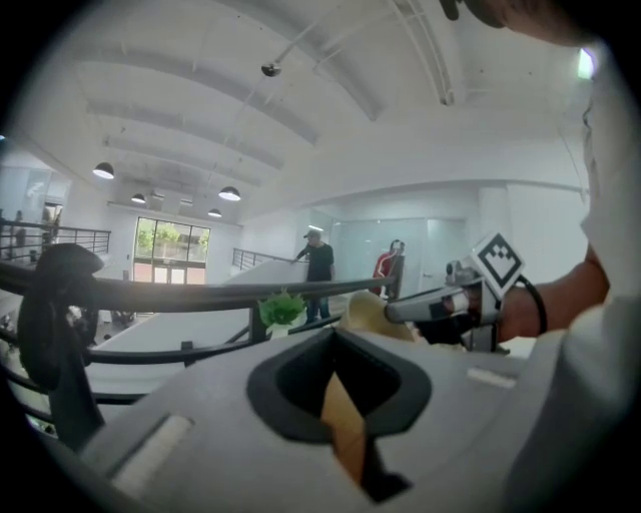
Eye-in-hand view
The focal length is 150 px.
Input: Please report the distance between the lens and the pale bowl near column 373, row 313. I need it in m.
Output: ~0.22 m.
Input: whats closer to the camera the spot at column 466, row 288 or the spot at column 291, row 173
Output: The spot at column 466, row 288.
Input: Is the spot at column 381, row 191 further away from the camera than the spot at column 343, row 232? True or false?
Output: False.
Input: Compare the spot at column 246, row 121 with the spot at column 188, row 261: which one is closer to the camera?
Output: The spot at column 246, row 121.
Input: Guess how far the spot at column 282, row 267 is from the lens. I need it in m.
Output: ~2.35 m.
